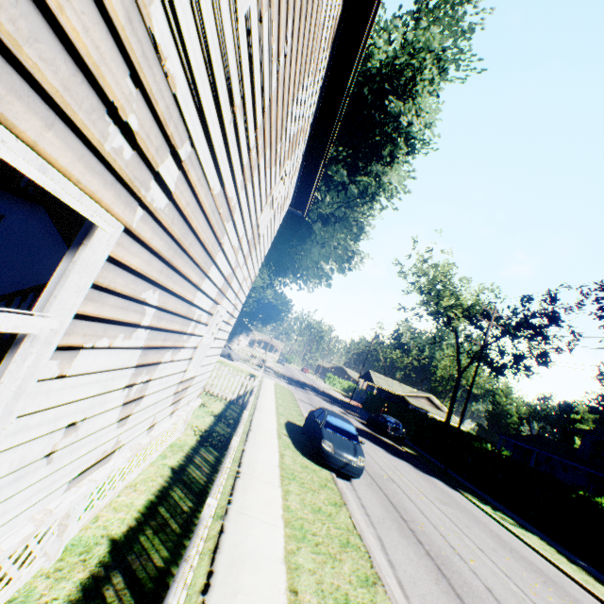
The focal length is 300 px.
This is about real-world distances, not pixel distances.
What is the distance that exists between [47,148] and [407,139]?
19344 mm

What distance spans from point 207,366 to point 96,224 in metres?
6.30

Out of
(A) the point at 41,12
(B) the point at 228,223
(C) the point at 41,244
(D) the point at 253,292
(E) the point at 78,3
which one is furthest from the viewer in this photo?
(D) the point at 253,292

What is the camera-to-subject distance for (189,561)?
9.22ft

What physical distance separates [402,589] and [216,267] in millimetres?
6925

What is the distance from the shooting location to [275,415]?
15.5m

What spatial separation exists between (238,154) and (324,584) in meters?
6.50

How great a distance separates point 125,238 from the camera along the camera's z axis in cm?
222

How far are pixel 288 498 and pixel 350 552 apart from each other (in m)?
1.75

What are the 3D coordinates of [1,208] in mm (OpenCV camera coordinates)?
(-8662, -2706, 8703)

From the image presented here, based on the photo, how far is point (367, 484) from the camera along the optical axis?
11.1 metres

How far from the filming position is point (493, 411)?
78625 millimetres

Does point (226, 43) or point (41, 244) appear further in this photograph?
point (41, 244)

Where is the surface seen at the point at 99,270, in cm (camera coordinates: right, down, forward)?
(-139, -22, 207)

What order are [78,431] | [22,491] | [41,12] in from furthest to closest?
1. [78,431]
2. [22,491]
3. [41,12]

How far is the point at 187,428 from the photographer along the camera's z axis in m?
9.08

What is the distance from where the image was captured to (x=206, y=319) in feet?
18.2

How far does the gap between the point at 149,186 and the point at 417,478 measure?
17.9m

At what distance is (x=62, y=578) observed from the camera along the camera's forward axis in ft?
11.0

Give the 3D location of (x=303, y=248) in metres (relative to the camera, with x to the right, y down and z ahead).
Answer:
(0.08, -3.08, 17.45)

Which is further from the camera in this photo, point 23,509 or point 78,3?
point 23,509

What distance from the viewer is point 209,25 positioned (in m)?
2.13

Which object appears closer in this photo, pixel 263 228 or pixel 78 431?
pixel 78 431
